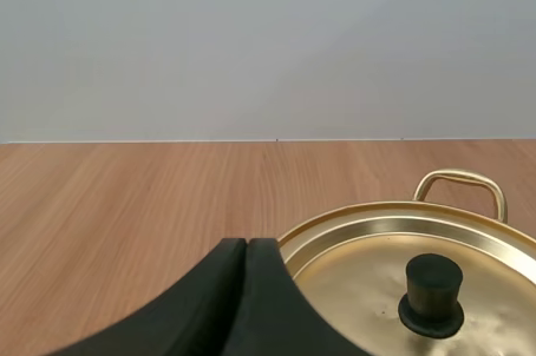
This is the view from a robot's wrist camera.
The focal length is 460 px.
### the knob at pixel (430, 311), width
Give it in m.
0.021

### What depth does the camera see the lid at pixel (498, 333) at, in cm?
18.9

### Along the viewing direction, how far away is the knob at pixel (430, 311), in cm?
18.4

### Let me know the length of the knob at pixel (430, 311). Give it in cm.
3.3

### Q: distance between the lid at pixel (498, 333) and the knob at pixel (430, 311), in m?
0.033

